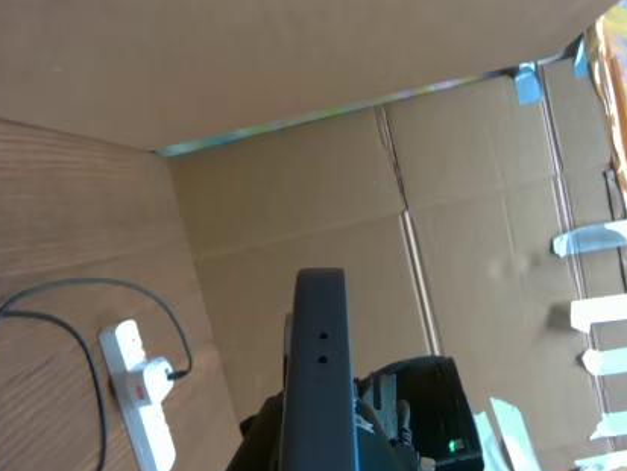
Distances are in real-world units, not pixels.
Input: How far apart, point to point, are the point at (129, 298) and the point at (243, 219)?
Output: 33.3 cm
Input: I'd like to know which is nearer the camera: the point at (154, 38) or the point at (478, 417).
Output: the point at (154, 38)
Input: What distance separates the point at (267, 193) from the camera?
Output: 99.1 cm
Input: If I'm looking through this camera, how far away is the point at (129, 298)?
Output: 71.7 cm
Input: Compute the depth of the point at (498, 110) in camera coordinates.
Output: 94.1 cm
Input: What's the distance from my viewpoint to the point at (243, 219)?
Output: 100.0 cm
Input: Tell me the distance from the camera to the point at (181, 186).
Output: 100.3 cm
